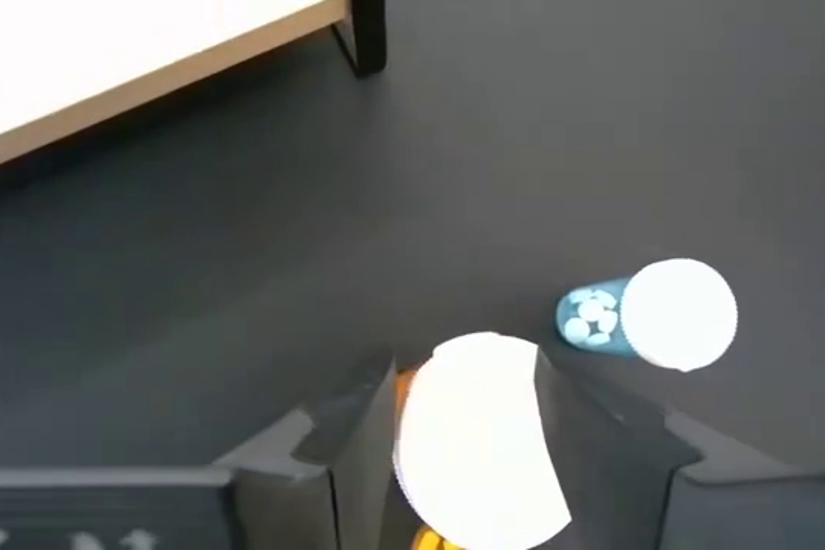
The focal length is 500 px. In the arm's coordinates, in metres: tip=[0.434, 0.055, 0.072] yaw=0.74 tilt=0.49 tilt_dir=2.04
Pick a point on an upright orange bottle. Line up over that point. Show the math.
Upright orange bottle: pixel (478, 445)
Where the gripper would land: (450, 362)
Offset right in the picture ≈ 0.007 m
Offset up in the picture ≈ -0.022 m
Picture right, in the arm's axes = (cos(yaw), sin(yaw)) = (cos(0.74), sin(0.74)) = (0.738, 0.674)
Picture up, in the arm's axes = (-sin(yaw), cos(yaw)) = (-0.674, 0.738)
Move = offset right × picture right + offset up × picture up = 0.007 × (0.738, 0.674) + (-0.022) × (-0.674, 0.738) = (0.020, -0.012) m
Target = tip + move = (0.434, 0.055) + (0.020, -0.012) = (0.454, 0.043) m
Distance to move = √(0.020² + (-0.012)²) = 0.023 m
Lined up already (within 0.02 m)? 0.023 ≥ 0.02, so no
